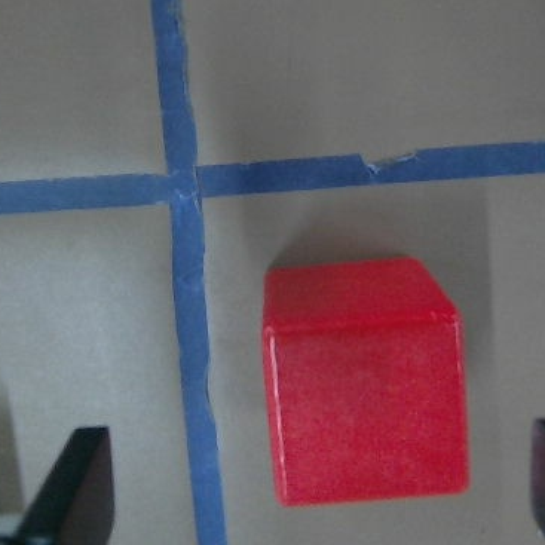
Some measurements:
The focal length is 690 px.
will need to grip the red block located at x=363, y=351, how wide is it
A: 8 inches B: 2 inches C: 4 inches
B: 2 inches
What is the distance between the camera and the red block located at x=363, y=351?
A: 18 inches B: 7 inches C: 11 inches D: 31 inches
B: 7 inches
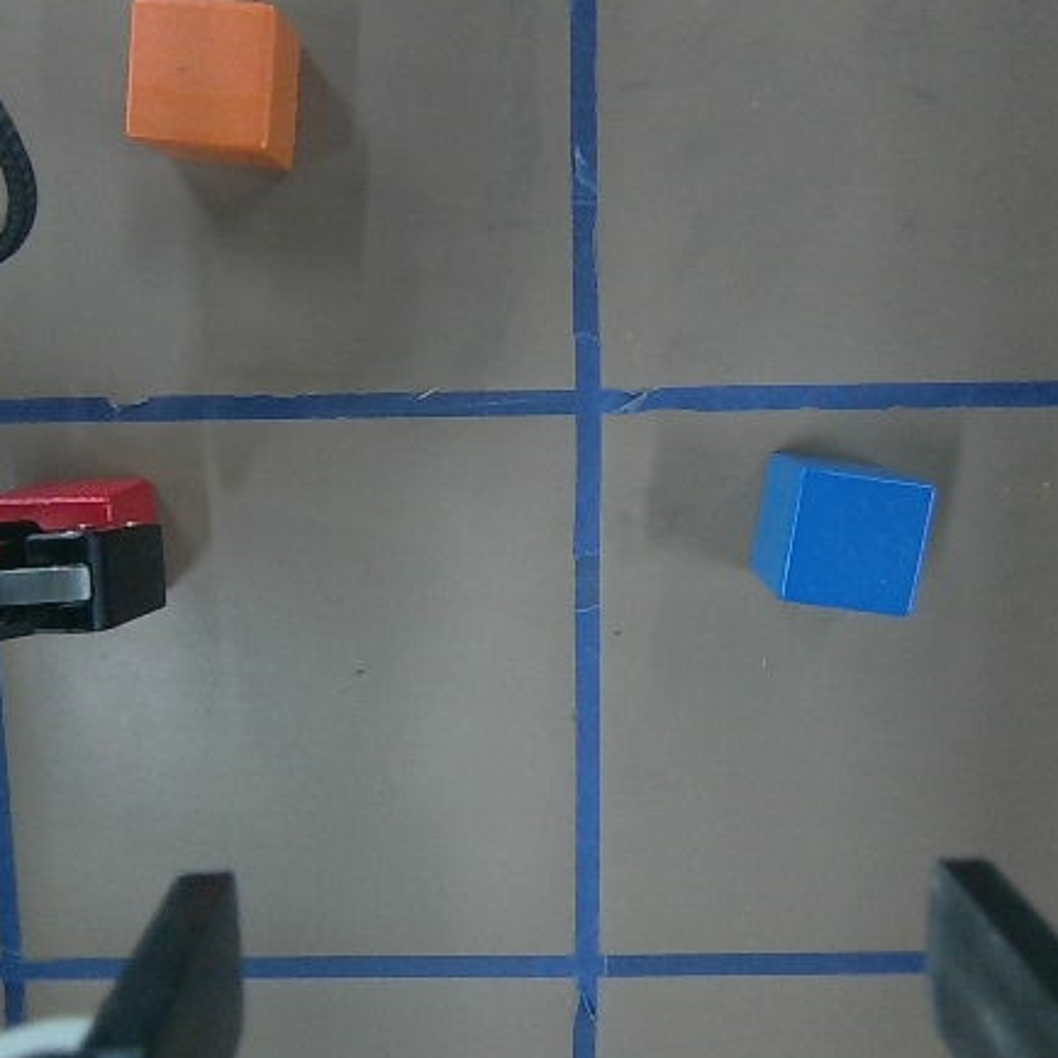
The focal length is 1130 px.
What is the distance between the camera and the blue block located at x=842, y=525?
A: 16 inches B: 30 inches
A: 16 inches
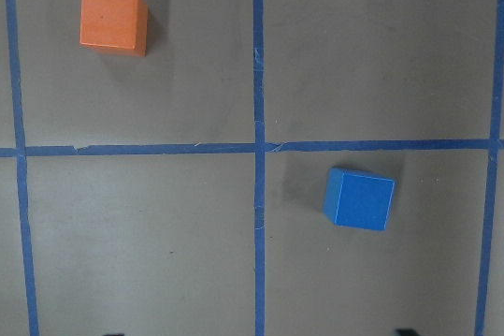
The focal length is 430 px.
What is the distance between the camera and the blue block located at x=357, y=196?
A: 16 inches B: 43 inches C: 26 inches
A: 16 inches
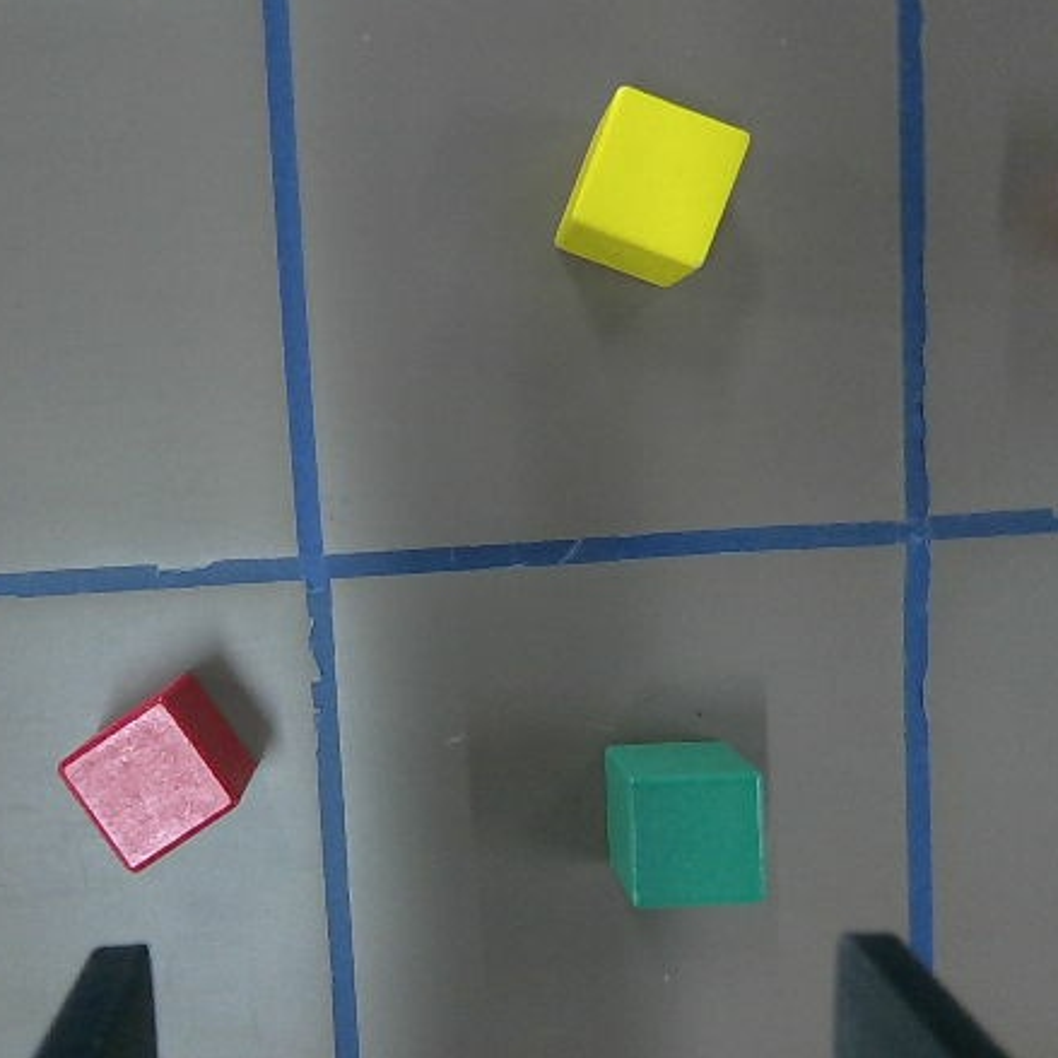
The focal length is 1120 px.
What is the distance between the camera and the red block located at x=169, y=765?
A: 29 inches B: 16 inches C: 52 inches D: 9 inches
B: 16 inches
